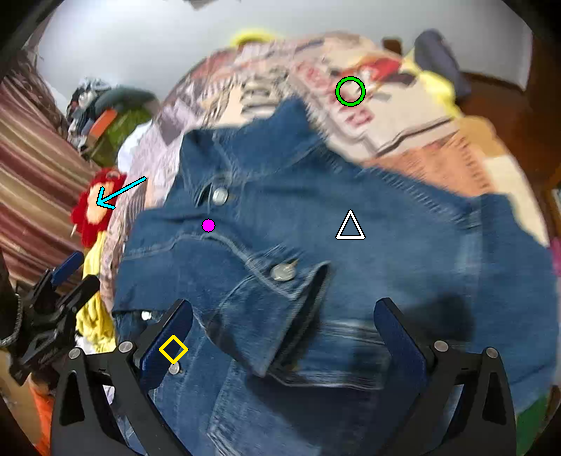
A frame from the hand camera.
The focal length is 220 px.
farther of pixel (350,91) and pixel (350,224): pixel (350,91)
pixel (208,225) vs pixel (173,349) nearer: pixel (173,349)
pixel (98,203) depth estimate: 51.7 cm
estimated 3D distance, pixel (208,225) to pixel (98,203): 59.9 cm
